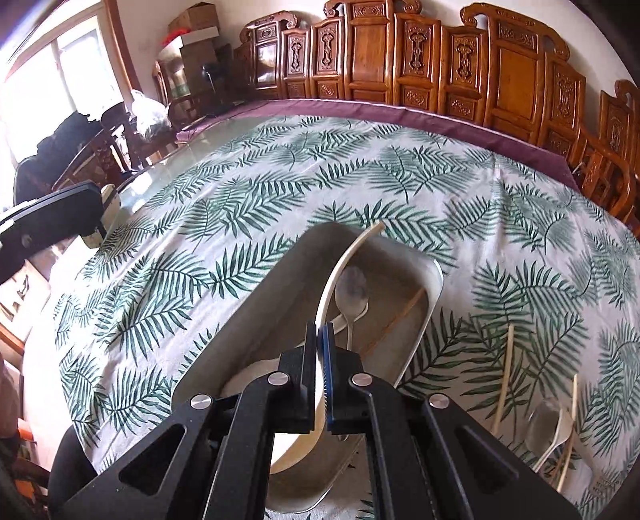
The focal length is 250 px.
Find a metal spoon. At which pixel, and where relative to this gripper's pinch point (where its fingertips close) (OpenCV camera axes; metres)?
(352, 292), offset (0.027, -0.018, 0.075)

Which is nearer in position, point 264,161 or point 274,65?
point 264,161

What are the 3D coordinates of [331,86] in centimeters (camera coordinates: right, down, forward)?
(6.7, -97.6, 104.2)

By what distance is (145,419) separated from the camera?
0.166 m

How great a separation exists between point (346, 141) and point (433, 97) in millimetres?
778

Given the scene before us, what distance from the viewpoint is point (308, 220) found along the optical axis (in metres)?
0.301

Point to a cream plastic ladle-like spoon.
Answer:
(340, 259)

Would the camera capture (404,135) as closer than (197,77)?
Yes

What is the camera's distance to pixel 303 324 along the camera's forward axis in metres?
0.214

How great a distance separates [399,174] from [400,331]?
253 millimetres

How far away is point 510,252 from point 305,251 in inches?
9.46

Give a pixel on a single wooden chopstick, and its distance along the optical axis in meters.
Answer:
(400, 316), 0.201 meters

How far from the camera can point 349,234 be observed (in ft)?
0.687

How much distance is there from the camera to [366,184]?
13.16 inches

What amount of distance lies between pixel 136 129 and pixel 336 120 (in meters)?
1.551

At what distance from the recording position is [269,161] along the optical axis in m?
0.424

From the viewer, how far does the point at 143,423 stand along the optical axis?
16.3cm

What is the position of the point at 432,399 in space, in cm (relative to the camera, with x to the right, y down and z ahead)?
(3.6, 4.1, 6.5)

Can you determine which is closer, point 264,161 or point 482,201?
point 482,201

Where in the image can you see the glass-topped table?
[160, 167]

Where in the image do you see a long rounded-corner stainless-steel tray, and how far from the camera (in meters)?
(256, 304), 0.185 meters

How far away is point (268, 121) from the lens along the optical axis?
59.9 centimetres
